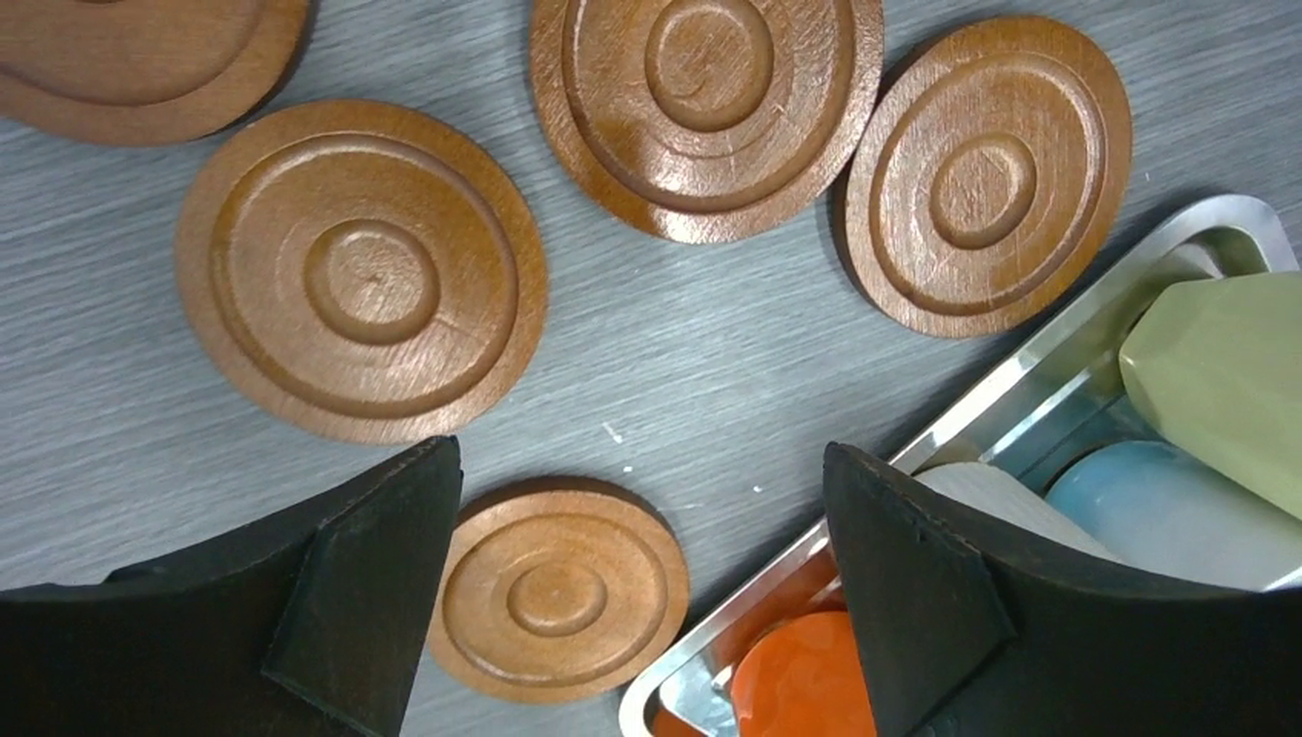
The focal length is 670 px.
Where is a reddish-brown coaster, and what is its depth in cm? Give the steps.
Position in the image: (364, 269)
Opposite edges: (177, 272), (545, 272)
Size in pixels = 545 − 177 = 368 px
Real size ≈ 10.8 cm
Distance from the camera = focal length × real size ÷ size in pixels = 670 × 10.8 ÷ 368 = 19.7 cm
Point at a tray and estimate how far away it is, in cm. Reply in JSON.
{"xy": [1050, 392], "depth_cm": 28.2}
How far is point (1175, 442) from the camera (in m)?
0.26
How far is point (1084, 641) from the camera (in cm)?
6.0
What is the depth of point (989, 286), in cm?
24.7
